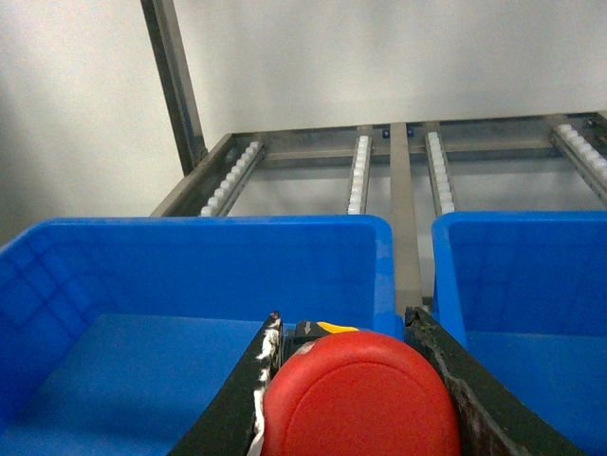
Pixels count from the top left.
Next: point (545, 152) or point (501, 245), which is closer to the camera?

point (501, 245)

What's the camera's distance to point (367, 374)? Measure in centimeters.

6.7

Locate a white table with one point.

White table not found

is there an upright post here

Yes

